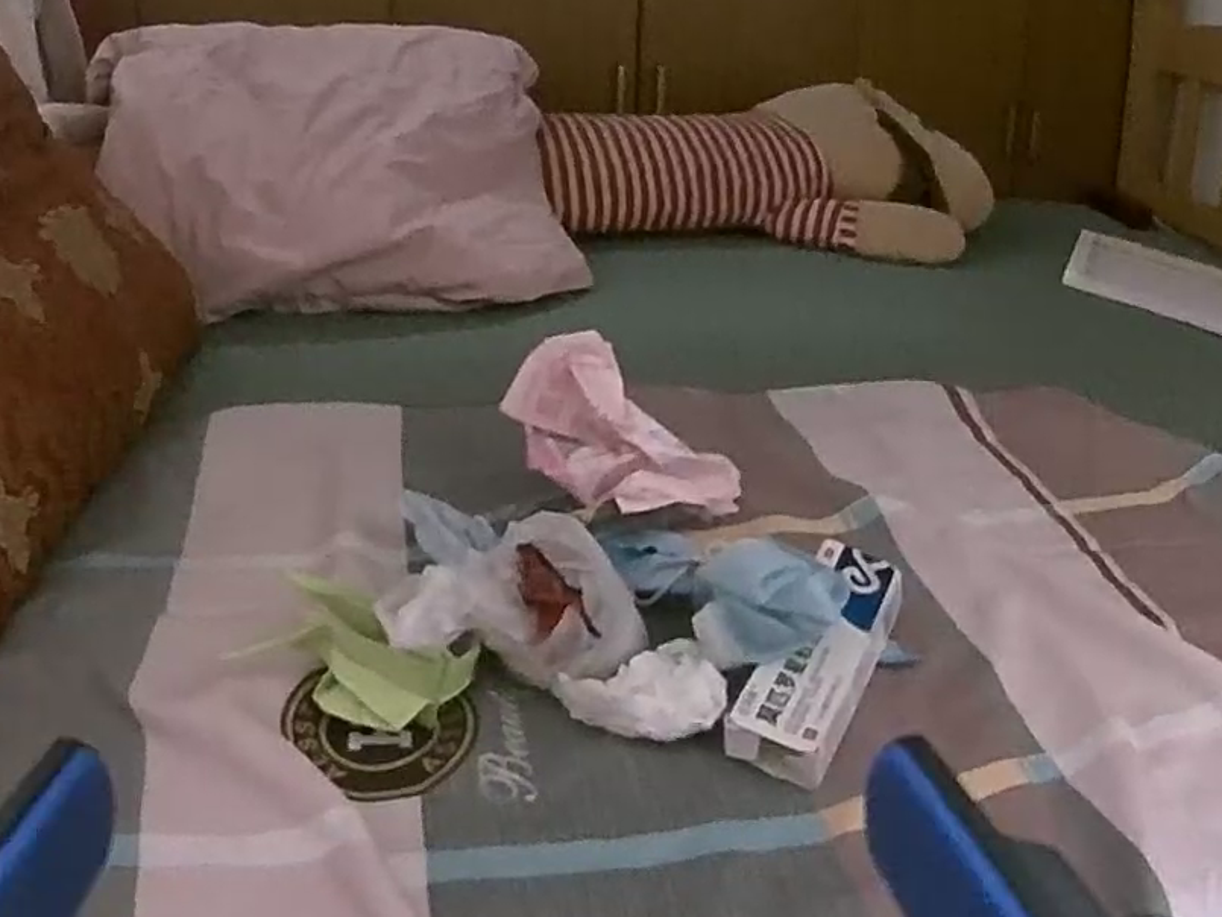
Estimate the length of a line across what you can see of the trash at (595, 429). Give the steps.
True size ≈ 11.2 cm
Edges: (525, 360), (672, 504)
Size in pixels = √((672 - 525)² + (504 - 360)²) = 206 px
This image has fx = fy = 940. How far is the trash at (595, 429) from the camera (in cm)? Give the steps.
Depth = focal length · true size / size in pixels = 940 · 11.2 / 206 = 51.1 cm
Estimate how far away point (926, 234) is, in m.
1.038
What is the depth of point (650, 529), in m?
0.506
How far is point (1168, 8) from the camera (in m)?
1.269
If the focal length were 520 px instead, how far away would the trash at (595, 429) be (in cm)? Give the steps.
Depth = focal length · true size / size in pixels = 520 · 11.2 / 206 = 28.3 cm
